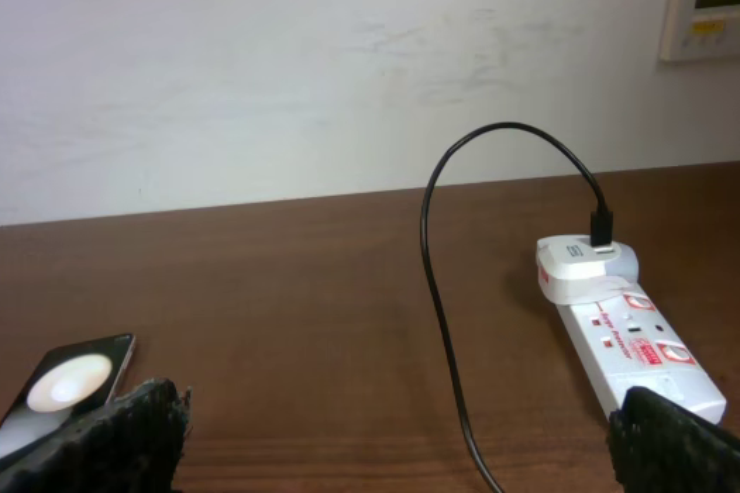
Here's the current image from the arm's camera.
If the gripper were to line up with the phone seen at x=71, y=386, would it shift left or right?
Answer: left
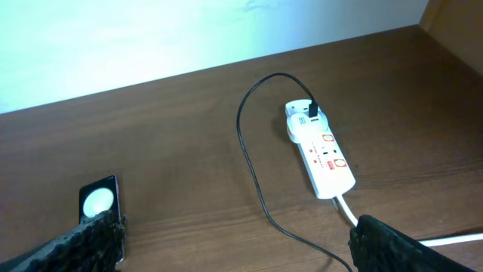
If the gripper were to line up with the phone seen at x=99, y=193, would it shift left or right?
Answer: left
